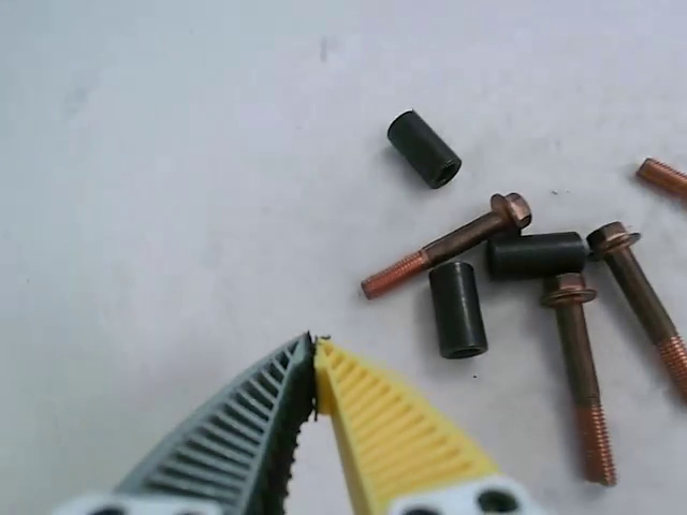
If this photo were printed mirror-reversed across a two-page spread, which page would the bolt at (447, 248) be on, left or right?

left

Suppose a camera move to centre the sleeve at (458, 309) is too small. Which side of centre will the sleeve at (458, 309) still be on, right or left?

right

